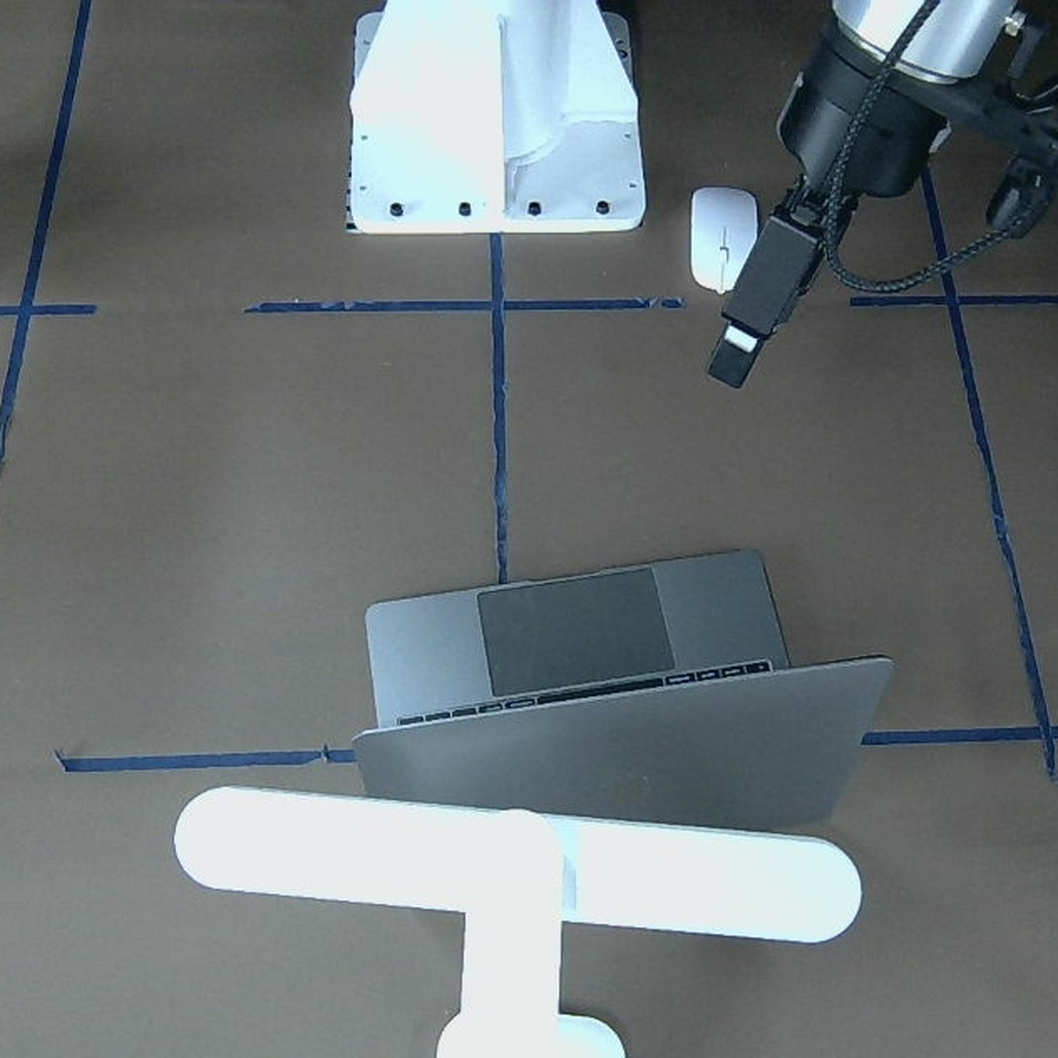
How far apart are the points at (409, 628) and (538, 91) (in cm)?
48.3
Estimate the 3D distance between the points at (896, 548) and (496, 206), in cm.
45.1
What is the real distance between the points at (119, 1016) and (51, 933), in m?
0.076
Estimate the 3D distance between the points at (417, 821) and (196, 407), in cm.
59.3
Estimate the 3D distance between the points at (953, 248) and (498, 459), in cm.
46.9
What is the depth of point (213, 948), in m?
0.776
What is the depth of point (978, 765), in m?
0.845
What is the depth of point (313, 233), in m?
1.018
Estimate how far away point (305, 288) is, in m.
1.000
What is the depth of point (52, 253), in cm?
100.2
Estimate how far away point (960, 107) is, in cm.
51.6
